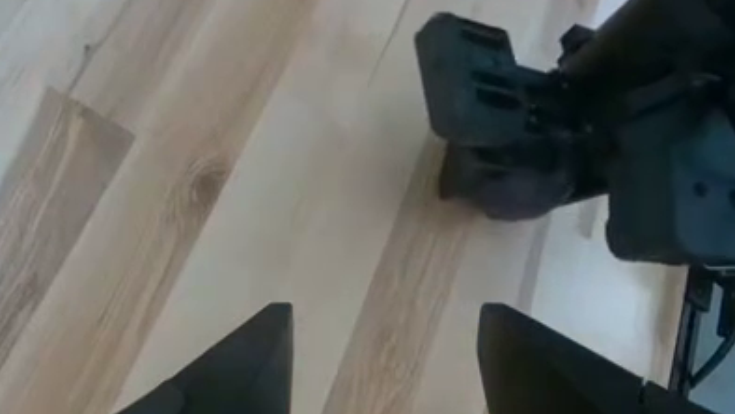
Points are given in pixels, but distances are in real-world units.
1. How much is the distance from the spot at pixel [331, 230] to the spot at pixel [405, 140]? A rough figure will do. Write numbers in words.
sixty-nine millimetres
2. Estimate how far from the lens the spot at pixel [700, 73] is. A rough figure will do. Write numbers in words.
two hundred twenty-two millimetres
3. How far is the spot at pixel [174, 170] from where the picture was taken? A rough figure will do. Write numbers in words.
two hundred sixty-three millimetres
4. Pick the farther one: the spot at pixel [405, 140] or the spot at pixel [659, 148].
the spot at pixel [405, 140]
5. farther from camera: the spot at pixel [331, 230] or the spot at pixel [15, 312]?
the spot at pixel [331, 230]
6. Give the depth of the spot at pixel [38, 2] relative to the camera. A rough figure will do. Write numbers in words.
two hundred forty-eight millimetres
7. The spot at pixel [659, 148] is how far from the spot at pixel [700, 73]? A rough figure will do. Write numbers in words.
twenty-nine millimetres
